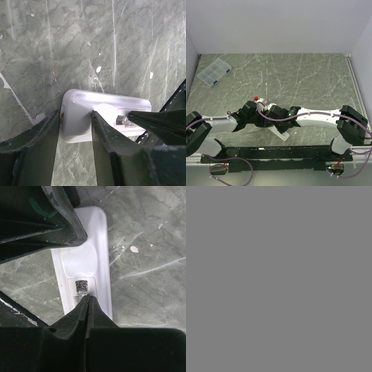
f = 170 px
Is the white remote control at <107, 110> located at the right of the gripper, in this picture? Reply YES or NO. YES
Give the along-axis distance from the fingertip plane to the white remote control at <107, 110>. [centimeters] 1.0 cm
